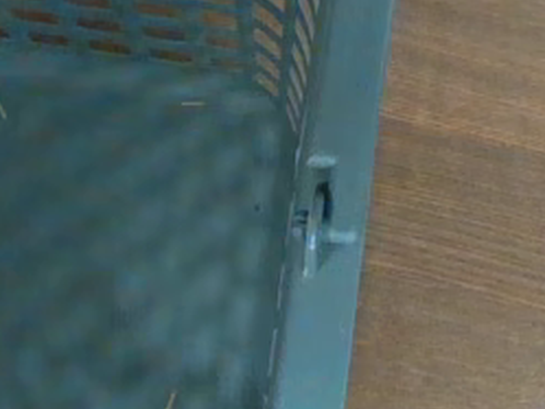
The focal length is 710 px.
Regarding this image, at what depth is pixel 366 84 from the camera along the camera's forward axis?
0.182 meters

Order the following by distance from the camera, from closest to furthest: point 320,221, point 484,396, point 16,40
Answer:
point 320,221, point 484,396, point 16,40

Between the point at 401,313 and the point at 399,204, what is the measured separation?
0.237 ft

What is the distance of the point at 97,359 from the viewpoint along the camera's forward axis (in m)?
0.443

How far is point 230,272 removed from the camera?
448 mm

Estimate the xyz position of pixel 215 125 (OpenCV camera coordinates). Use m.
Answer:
(-0.033, -0.049, 0.464)

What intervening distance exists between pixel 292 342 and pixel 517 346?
0.307 meters

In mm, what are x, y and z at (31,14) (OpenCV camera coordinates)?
(-132, -106, 433)

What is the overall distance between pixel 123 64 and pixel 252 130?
0.088 meters

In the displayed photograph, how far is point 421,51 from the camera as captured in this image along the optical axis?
487mm

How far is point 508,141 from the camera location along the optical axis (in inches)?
18.39

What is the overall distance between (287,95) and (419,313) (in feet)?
0.524

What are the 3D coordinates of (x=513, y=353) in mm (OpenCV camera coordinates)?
(155, 96, 435)

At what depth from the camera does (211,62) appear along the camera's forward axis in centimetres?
45.2

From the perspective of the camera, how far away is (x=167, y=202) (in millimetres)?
458

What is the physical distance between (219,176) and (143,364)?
12.3 centimetres

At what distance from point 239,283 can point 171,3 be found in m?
0.166

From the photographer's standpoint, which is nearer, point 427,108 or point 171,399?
point 171,399

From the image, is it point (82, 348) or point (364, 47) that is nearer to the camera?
point (364, 47)

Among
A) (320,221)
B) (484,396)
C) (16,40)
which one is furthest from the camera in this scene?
(16,40)

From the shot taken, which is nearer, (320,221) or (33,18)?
(320,221)

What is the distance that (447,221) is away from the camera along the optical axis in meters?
0.459

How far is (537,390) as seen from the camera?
428 millimetres
